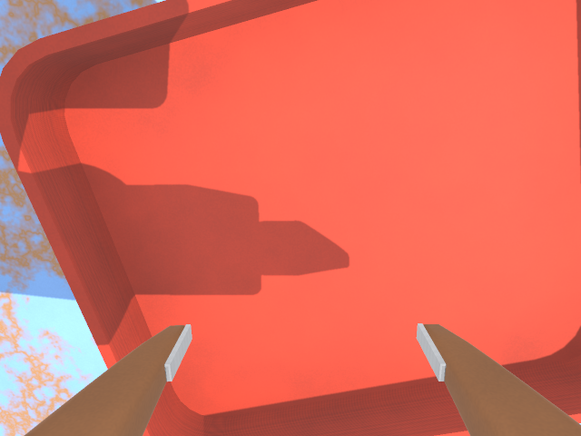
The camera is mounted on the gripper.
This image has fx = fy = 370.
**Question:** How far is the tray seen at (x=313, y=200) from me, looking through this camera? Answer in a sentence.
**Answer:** Its depth is about 16.1 cm.

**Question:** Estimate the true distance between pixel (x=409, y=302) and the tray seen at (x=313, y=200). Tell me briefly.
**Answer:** About 6.7 cm.

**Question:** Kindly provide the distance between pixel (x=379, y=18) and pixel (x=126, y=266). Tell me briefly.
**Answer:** 15.2 cm

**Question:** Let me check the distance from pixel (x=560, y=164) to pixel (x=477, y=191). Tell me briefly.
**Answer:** Looks like 3.4 cm.

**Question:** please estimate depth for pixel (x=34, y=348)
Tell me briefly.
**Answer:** 19.4 cm, roughly.

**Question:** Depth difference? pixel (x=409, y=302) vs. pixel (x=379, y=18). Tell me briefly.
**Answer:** 3.4 cm behind.

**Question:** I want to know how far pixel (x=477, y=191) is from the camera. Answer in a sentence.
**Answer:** That's 15.7 cm.

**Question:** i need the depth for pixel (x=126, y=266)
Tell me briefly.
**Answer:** About 17.4 cm from the camera.

